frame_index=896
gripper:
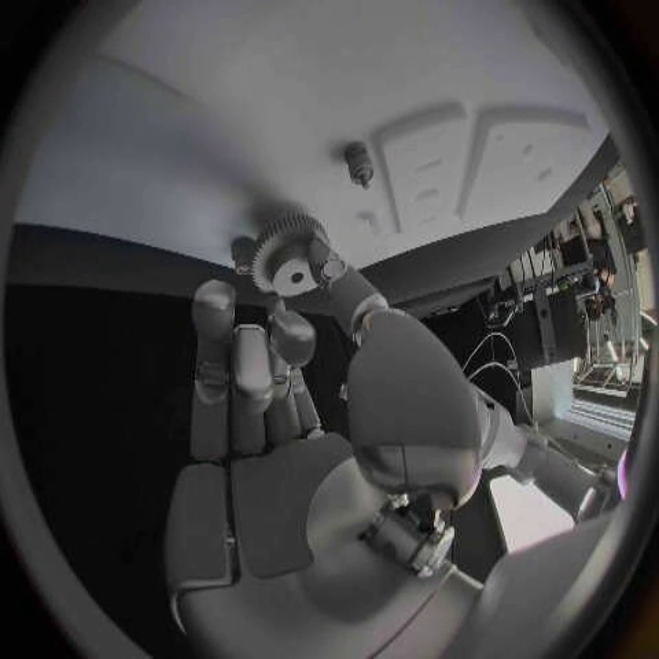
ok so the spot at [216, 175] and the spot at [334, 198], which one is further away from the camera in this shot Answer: the spot at [334, 198]
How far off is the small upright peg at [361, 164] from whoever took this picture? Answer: 0.080 metres
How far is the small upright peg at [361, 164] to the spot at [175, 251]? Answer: 0.163 metres
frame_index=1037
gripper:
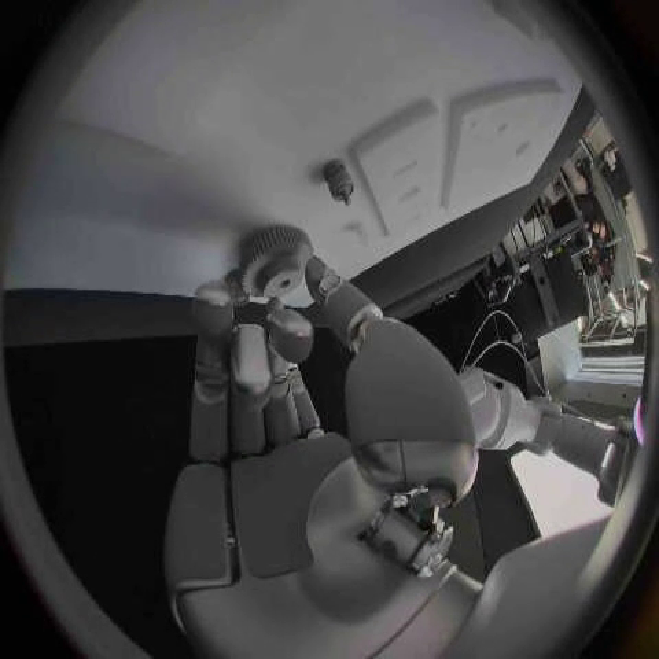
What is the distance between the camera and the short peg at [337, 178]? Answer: 0.086 metres
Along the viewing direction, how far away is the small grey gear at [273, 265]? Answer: 0.128 metres
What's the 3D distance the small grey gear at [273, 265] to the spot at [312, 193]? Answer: 0.049 metres
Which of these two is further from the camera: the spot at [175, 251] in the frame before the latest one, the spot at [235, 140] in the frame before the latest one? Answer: the spot at [175, 251] in the frame before the latest one
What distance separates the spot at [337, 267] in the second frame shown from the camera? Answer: 0.216 metres
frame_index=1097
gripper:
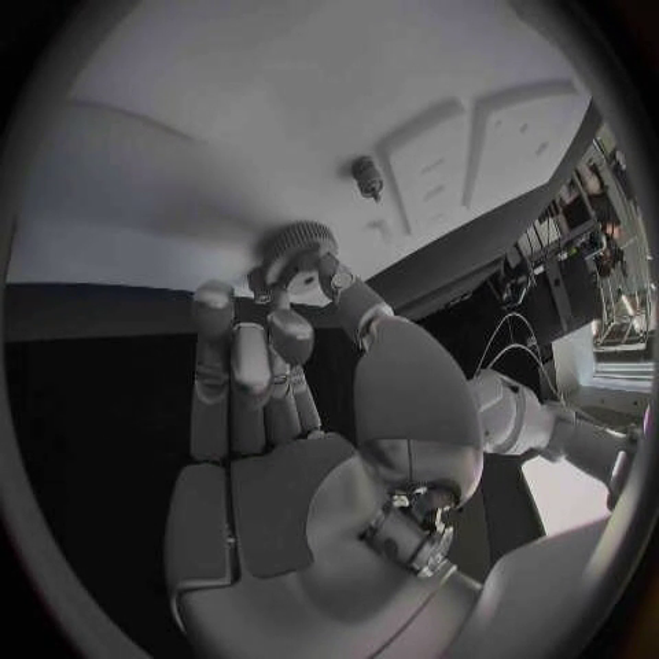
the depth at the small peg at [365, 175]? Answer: 0.083 metres
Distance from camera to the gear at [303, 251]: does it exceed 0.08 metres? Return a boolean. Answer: true
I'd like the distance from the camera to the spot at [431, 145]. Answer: 0.072 metres
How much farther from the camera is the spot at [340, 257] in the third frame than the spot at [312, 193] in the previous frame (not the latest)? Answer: 0.078 metres
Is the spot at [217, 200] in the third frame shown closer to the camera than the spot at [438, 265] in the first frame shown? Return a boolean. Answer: true
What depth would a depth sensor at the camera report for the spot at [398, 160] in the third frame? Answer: 0.080 metres
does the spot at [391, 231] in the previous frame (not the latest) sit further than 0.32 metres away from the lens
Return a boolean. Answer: false
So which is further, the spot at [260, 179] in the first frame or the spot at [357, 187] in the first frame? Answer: the spot at [357, 187] in the first frame
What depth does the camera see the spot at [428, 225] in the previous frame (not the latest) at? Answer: 0.184 metres
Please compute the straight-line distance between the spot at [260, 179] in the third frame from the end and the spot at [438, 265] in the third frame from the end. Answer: 0.340 metres
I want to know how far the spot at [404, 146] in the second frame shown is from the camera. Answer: 0.078 metres
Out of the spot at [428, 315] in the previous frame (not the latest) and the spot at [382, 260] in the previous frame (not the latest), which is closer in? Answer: the spot at [382, 260] in the previous frame (not the latest)
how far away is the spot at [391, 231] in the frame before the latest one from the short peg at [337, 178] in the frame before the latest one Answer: 0.096 metres
